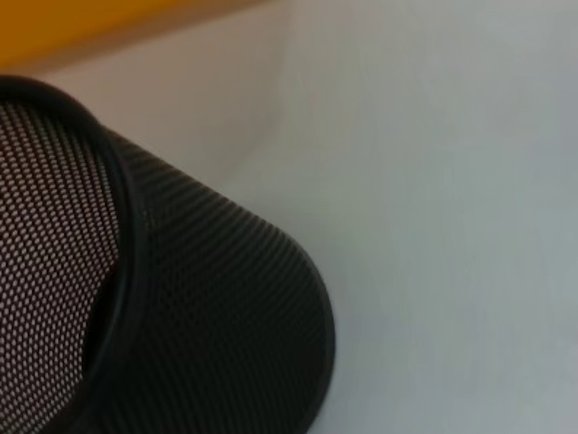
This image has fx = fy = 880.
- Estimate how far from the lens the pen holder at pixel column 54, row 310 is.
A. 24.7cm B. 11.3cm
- A. 24.7cm
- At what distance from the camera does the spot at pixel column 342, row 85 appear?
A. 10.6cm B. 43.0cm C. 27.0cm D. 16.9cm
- C. 27.0cm
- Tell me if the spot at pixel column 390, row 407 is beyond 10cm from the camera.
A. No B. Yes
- B. Yes
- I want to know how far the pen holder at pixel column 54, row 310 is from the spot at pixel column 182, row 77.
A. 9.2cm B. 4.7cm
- A. 9.2cm
